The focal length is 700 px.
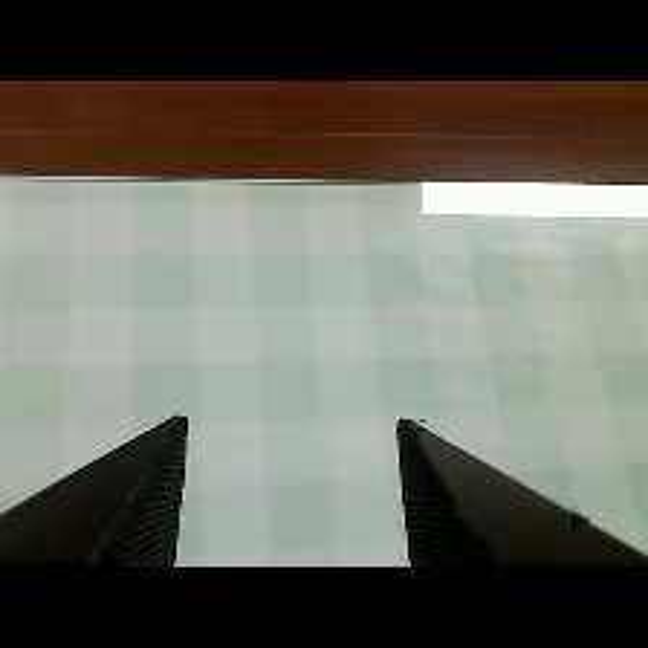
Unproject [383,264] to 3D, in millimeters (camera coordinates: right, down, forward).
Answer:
(56, -49, 482)

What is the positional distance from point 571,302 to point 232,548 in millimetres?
289

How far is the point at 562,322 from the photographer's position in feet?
1.59

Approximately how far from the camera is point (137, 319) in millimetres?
439

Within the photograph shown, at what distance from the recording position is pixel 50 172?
0.47 metres

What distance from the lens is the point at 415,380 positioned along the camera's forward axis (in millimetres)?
453

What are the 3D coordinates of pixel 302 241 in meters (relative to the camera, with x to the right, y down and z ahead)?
(0.000, -0.065, 0.478)

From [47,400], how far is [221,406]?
0.10 metres

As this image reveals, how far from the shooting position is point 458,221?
0.51 m

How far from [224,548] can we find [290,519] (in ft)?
0.14

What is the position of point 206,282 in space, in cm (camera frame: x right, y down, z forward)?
(-6.2, -3.5, 45.6)

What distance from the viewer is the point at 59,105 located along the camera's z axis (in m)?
0.50

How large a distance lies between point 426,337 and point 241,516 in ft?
0.56

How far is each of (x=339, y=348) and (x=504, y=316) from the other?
0.12m

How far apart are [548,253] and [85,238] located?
12.83 inches

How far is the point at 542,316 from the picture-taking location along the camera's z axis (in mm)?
486

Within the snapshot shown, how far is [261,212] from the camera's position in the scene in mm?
482

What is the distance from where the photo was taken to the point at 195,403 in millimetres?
425
